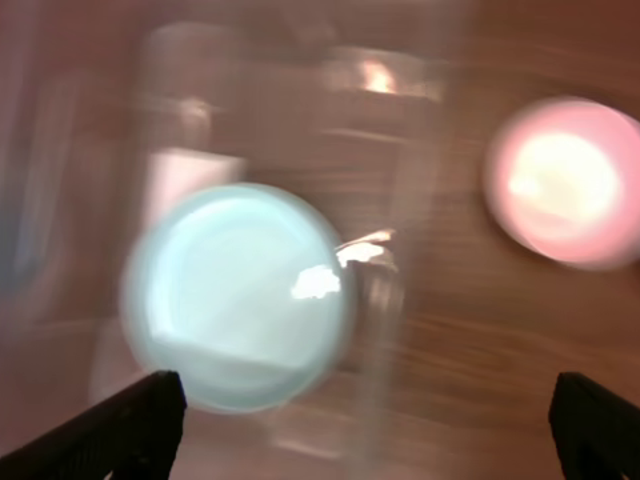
(1) Horizontally speaking, is the light blue bowl located at [240, 288] right of the tool tip? Yes or no?
Solution: No.
(2) Where is the container located at [291, 86] vertically relative to where my hand is pointing, in the wrist camera image?
Solution: 34 millimeters up.
(3) how far in front of the tool tip is the light blue bowl located at [240, 288], along the approach
Solution: ~245 millimeters.
(4) Which way should I jog the tool to line it up with the container located at [291, 86], left or right?
Solution: Left.
(5) How far away along the pointing direction is the container located at [291, 86] from the gripper fingertips?
Solution: ~341 millimeters.
